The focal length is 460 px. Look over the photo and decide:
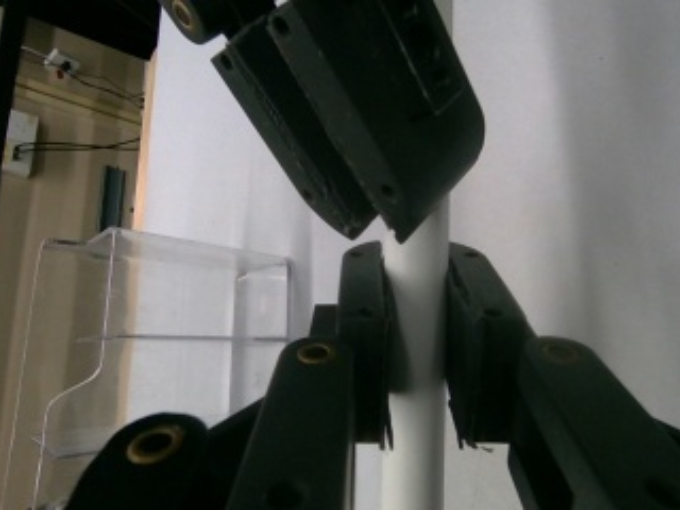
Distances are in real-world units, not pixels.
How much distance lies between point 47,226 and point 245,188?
4.281 feet

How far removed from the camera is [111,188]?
1.488 meters

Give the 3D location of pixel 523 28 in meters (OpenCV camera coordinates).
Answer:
(0.064, -0.079, 0.157)

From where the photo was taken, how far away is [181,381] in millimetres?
199

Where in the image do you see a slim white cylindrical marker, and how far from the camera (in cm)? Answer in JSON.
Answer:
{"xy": [419, 279], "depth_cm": 7.8}

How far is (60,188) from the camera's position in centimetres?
138.5

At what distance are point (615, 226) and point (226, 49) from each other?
0.110 metres

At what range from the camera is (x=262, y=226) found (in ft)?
0.887

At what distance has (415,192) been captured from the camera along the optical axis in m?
0.060

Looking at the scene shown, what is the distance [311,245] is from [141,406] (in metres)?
0.103

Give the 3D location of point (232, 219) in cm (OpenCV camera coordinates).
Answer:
(-6.9, -2.3, 30.1)

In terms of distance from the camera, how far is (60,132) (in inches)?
55.16

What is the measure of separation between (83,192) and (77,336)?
139.1 centimetres

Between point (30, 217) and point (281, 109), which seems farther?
point (30, 217)

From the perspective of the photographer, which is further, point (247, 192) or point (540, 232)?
point (247, 192)

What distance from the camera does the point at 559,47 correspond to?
145 millimetres

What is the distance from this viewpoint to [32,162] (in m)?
1.340

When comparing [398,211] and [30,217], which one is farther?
[30,217]
